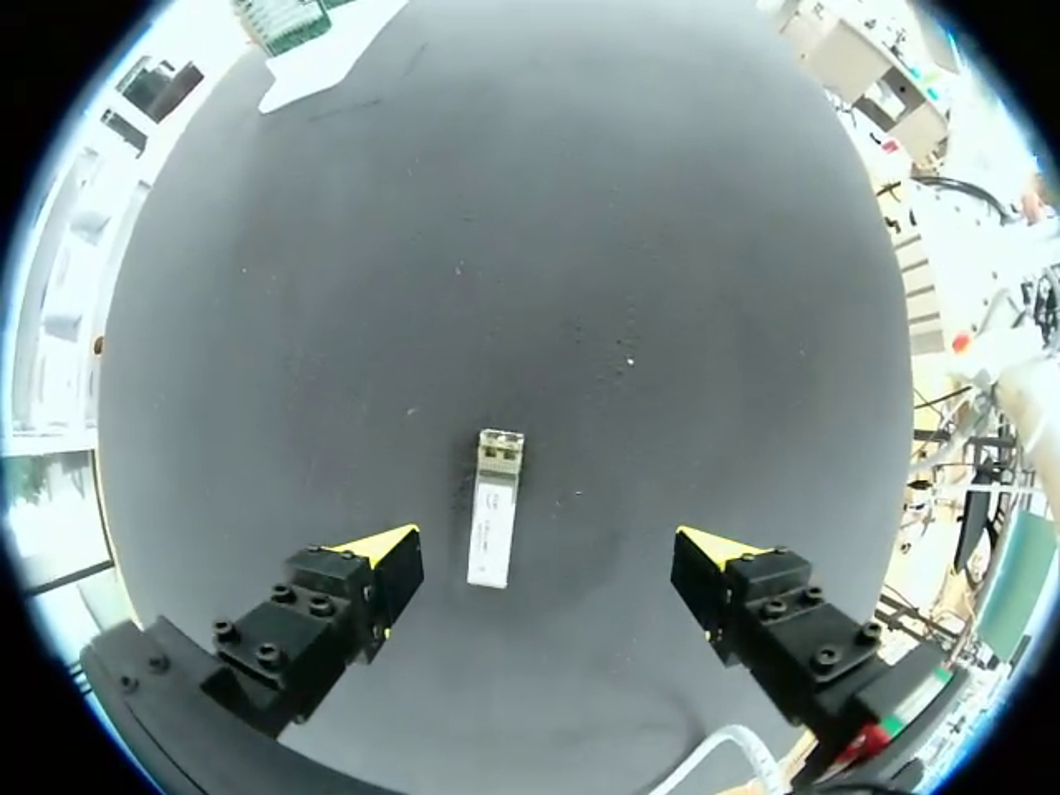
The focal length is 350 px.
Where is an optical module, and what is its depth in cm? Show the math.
Location: (492, 530)
Edges: (473, 506), (516, 511)
Size in pixels = sqrt((516 - 473)^2 + (511 - 506)^2) = 43 px
Actual size ≈ 1.5 cm
Depth = focal length * actual size / size in pixels = 350 * 1.5 / 43 = 12.2 cm
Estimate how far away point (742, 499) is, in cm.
12.3
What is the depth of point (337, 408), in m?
0.120
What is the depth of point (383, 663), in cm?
11.6
